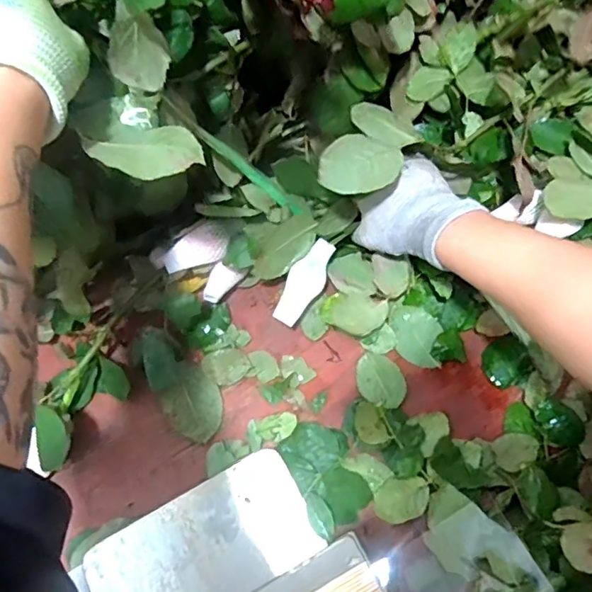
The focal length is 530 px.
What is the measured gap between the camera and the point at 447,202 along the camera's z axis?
419 millimetres

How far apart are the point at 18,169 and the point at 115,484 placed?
1.037 feet

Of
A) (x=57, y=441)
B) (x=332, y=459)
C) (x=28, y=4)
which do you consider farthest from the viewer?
(x=332, y=459)

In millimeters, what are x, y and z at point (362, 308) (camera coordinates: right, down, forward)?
(59, 11, 475)

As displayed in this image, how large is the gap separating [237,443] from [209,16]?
336mm

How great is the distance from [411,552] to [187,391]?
0.747 feet

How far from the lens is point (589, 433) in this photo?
17.09 inches

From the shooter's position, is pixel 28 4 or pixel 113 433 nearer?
pixel 28 4

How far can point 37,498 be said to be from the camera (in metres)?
0.154

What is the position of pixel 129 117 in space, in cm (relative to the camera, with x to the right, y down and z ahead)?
(-10.3, -11.0, 32.9)

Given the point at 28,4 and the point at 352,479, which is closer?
the point at 28,4

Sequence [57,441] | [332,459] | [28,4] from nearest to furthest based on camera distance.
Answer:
[28,4] → [57,441] → [332,459]

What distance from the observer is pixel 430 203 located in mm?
425

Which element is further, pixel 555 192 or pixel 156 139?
pixel 555 192

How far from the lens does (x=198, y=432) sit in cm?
46.3

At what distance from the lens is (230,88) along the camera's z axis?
1.406 feet

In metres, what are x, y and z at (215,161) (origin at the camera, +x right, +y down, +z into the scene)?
(-0.068, -0.114, 0.450)

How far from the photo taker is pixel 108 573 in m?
0.409

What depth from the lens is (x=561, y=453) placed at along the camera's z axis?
1.422ft

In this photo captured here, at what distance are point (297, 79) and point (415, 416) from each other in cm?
30.7

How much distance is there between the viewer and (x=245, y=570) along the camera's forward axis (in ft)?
1.338

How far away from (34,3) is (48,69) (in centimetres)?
4.8

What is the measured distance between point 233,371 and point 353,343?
112 millimetres
